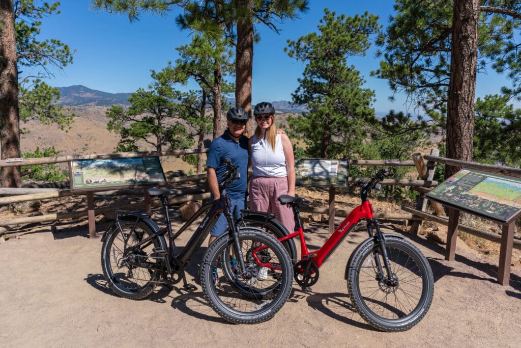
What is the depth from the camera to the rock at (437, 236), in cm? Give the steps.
Edge pixels: (427, 235), (446, 238)
Real size across the view ≈ 27.7 cm
Size in the image = √((446 − 427)² + (238 − 235)²) = 19 px
Focal length ≈ 350 px
Depth = focal length × real size / size in the image = 350 × 27.7 / 19 = 510.3 cm
